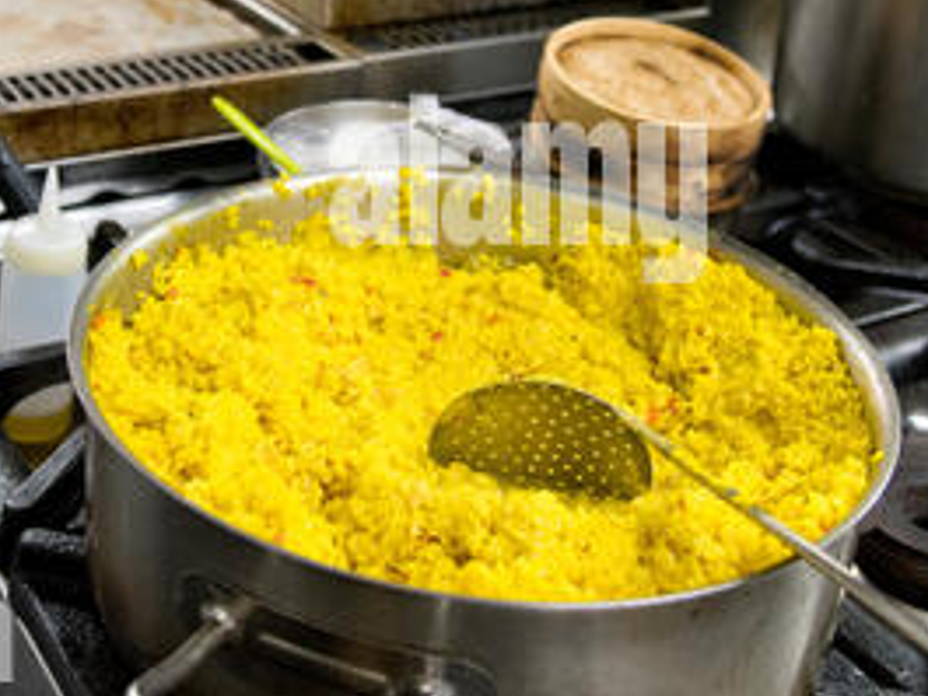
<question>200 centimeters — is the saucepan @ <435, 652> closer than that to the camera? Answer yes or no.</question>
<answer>yes</answer>
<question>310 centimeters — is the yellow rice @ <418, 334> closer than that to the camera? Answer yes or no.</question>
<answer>yes</answer>
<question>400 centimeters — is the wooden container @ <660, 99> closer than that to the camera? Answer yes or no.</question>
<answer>yes</answer>
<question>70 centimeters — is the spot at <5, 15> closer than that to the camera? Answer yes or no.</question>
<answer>no</answer>
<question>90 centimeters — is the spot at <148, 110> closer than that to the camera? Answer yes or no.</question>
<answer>no</answer>
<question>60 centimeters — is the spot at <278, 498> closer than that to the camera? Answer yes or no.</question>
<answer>no</answer>
